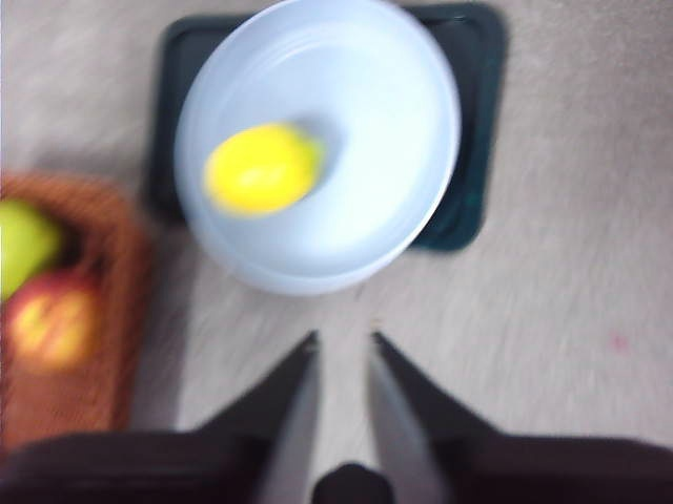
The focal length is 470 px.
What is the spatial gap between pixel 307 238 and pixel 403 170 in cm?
8.2

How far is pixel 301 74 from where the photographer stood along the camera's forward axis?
338 millimetres

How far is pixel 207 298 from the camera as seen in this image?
1.235 feet

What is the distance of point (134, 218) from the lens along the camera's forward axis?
334 mm

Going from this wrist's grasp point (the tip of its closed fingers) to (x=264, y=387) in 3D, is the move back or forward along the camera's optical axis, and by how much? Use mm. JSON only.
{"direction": "back", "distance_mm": 28}

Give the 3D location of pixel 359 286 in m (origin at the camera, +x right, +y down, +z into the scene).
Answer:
(0.010, 0.025, 0.332)

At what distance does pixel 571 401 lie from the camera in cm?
28.2

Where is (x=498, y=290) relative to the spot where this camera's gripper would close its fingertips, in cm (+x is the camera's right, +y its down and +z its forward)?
(9.6, -0.5, 17.5)

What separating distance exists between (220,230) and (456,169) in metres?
0.169

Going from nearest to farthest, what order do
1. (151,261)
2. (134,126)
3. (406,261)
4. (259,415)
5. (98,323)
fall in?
(259,415), (406,261), (98,323), (151,261), (134,126)

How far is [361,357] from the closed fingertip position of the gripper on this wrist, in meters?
0.212

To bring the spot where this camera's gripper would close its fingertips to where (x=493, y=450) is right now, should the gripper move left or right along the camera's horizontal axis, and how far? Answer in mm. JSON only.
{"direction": "right", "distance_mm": 17}

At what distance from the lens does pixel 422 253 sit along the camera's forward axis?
0.317 m

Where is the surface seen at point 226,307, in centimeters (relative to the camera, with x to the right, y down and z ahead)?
(-9.2, 4.4, 37.0)

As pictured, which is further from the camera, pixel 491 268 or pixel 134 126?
pixel 134 126

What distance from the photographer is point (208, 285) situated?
0.377 metres

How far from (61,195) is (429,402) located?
0.360 metres

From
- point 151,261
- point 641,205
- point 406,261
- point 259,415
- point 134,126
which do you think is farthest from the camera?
point 134,126

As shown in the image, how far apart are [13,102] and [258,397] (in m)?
0.518

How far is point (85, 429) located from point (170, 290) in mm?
137

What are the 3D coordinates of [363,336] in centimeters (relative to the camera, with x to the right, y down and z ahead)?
(1.3, 6.0, 33.0)

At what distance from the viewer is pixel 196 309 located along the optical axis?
380 mm

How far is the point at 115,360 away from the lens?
0.333 meters

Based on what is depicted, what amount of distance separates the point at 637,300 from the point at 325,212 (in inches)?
7.79

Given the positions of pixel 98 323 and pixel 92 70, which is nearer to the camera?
pixel 98 323

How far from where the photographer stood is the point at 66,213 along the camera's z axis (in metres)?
0.391
